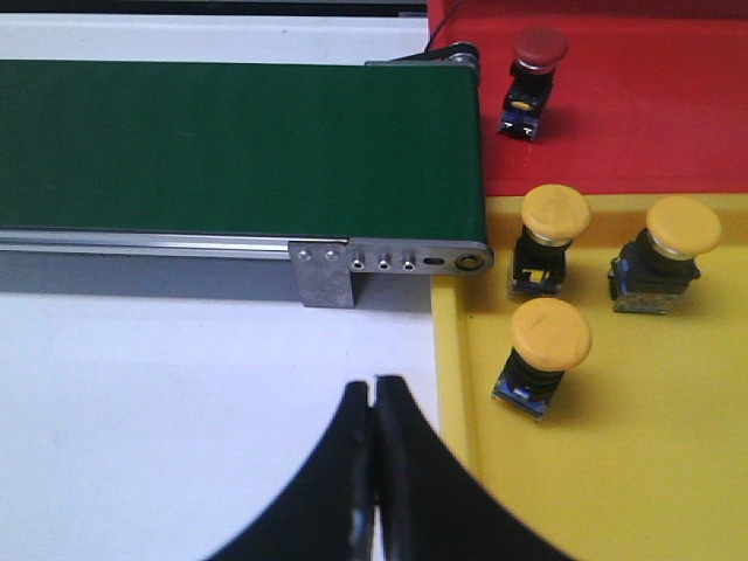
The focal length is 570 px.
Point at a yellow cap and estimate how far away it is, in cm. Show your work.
Position in the image: (552, 336)
Opposite edges: (511, 334), (590, 334)
Apparent size = 590 - 511 = 79 px
Physical size ≈ 3.6 cm
Distance = focal length × physical size / apparent size = 570 × 3.6 / 79 = 26.0 cm
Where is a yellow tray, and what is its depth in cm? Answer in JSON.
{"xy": [632, 468], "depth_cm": 30.8}
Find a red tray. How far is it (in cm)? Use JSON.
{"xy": [645, 116], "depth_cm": 46.2}
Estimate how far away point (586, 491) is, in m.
0.303
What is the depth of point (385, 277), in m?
0.387
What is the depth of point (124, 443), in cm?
32.9
